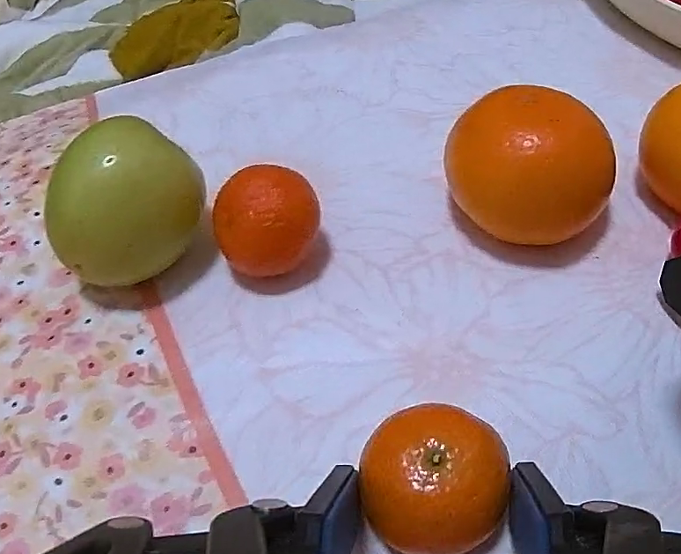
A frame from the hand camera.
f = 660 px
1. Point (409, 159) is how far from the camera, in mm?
251 mm
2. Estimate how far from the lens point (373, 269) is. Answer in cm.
21.7 cm
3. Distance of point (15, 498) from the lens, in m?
0.173 m
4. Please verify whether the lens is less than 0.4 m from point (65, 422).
yep
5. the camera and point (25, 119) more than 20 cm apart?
yep
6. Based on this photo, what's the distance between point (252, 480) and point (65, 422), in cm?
6.5 cm
